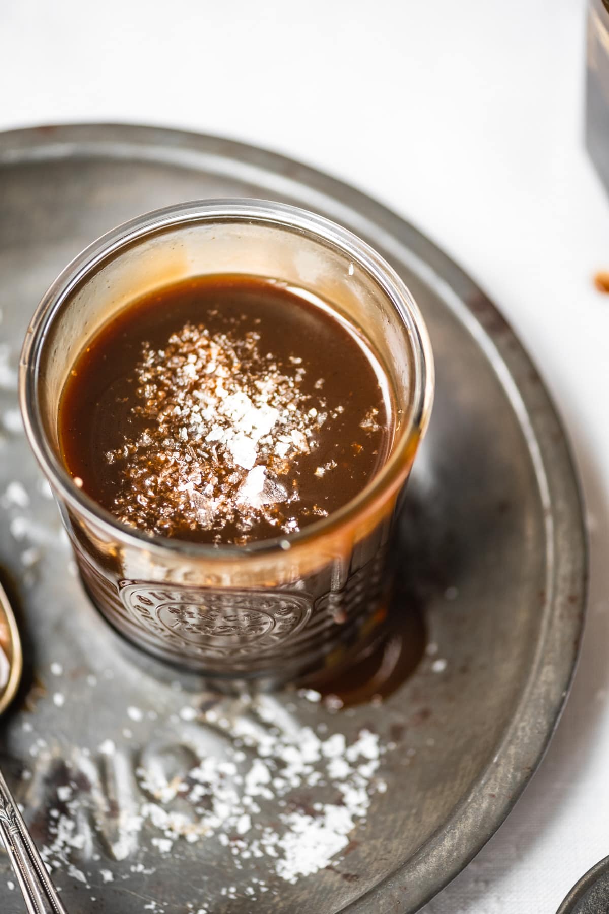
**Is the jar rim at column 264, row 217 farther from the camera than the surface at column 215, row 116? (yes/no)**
no

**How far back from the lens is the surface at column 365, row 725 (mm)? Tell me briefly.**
Maybe 284 mm.

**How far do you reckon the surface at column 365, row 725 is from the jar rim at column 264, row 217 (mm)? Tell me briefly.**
Best guess: 102 mm.

